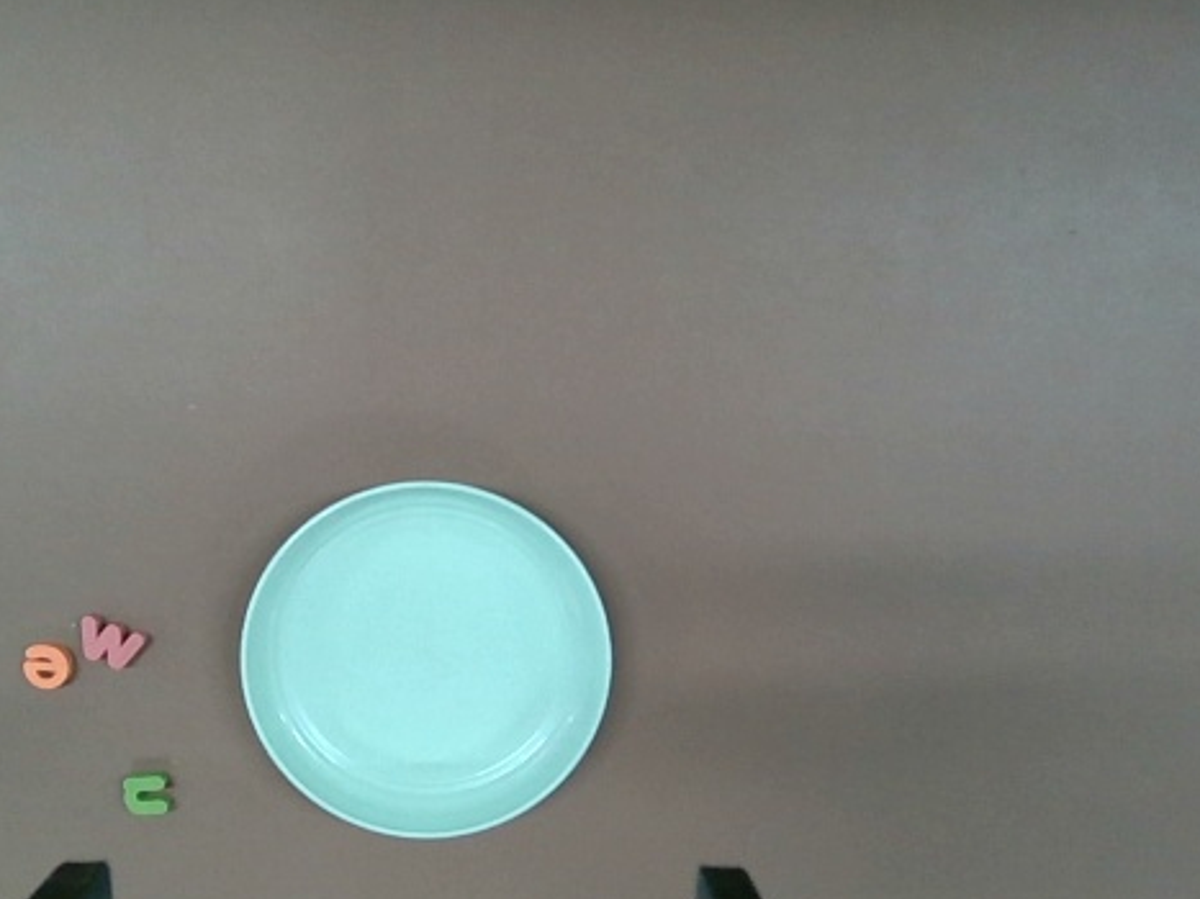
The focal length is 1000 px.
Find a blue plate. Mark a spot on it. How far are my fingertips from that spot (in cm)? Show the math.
Where the fingertips would meet: pixel (413, 889), depth: about 16.4 cm
Blue plate: pixel (425, 658), depth: about 55.6 cm
Forward = object depth - fingertip depth = 55.6 - 16.4 = 39.2 cm
Right of the fingertips: about -1.9 cm
Down from the fingertips: about 1.3 cm
Straight-line distance = sqrt(forward^2 + right^2 + down^2) = sqrt(39.2^2 + (-1.9)^2 + 1.3^2) = 39.3 cm
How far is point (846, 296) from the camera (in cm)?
53.0
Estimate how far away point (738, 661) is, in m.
0.561
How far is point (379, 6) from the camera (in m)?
0.508
